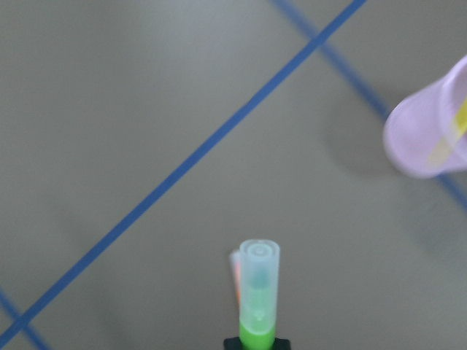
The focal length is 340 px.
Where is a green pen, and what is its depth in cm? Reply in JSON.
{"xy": [260, 254], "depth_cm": 13.8}
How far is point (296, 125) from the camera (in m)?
0.36
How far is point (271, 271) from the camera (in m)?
0.14
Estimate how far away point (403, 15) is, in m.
0.37
